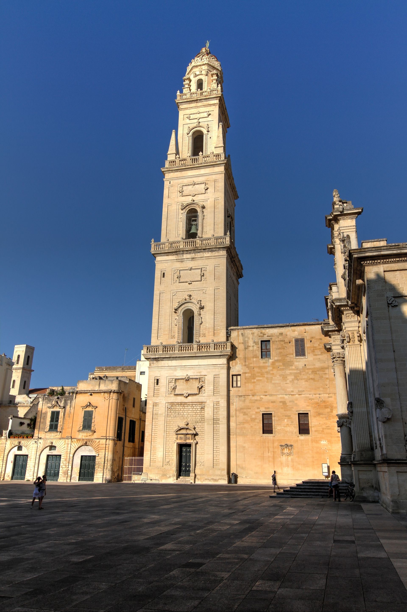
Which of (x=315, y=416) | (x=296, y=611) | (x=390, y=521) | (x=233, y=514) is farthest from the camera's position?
(x=315, y=416)

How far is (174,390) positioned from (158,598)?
96.7 ft

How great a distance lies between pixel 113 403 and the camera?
119ft

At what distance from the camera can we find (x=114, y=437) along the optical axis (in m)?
35.6

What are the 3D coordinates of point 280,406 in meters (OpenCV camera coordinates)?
(5.73, 7.52, 33.34)

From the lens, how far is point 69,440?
3616cm

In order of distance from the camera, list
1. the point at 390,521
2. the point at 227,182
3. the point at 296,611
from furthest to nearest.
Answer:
the point at 227,182 → the point at 390,521 → the point at 296,611

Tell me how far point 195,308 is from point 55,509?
73.7ft

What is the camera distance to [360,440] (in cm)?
1864

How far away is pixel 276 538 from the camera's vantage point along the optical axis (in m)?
9.18

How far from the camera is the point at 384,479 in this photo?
46.5 ft

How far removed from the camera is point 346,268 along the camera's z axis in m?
20.0

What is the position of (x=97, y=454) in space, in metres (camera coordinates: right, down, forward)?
(-8.34, 11.73, 35.19)

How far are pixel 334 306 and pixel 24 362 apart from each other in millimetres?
57748

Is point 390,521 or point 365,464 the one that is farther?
point 365,464

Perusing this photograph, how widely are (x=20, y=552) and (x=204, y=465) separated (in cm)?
2567

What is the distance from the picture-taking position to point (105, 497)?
20.2m

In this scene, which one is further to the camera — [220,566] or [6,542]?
[6,542]

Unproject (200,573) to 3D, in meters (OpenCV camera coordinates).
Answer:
(-0.04, 3.80, 6.34)

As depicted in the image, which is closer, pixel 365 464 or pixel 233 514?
pixel 233 514

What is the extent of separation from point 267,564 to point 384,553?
213 cm

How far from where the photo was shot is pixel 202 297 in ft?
119

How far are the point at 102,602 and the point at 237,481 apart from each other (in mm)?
28724
